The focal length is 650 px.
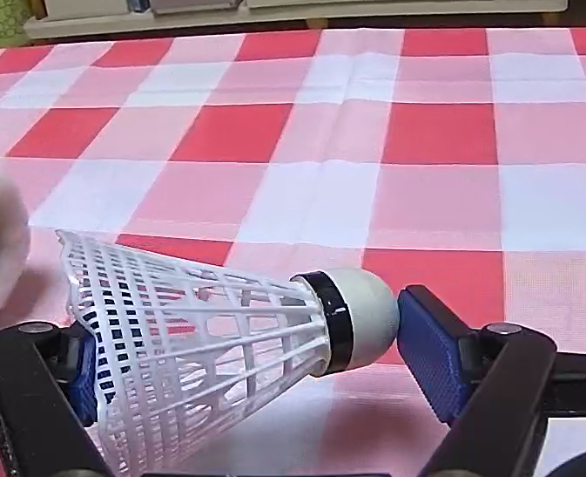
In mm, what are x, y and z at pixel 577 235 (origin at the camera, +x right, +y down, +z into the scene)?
(115, 2, 246)

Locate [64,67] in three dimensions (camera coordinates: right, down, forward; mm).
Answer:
(-167, -122, 444)

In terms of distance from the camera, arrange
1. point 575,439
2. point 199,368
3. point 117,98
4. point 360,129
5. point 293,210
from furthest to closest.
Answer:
point 117,98 → point 360,129 → point 293,210 → point 575,439 → point 199,368

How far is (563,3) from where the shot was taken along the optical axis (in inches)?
46.68

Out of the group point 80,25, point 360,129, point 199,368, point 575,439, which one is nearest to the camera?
point 199,368

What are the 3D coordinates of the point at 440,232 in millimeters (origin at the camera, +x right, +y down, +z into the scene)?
(60, -2, 261)

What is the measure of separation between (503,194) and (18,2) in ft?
5.175

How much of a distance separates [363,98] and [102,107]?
161 millimetres

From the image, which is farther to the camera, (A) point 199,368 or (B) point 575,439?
(B) point 575,439

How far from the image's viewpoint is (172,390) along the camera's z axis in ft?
0.381

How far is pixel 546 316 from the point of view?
0.219 meters

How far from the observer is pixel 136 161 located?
13.08 inches

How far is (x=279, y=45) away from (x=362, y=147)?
0.139 meters

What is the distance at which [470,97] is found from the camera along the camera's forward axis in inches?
13.31

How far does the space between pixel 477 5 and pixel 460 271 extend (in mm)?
1140

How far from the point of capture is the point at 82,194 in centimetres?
31.5

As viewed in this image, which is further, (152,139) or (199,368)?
(152,139)

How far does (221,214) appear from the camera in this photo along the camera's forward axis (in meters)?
0.289

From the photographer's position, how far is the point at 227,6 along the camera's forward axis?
1.320 metres

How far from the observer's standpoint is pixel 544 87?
33.6 cm

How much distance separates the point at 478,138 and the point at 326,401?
0.541 ft
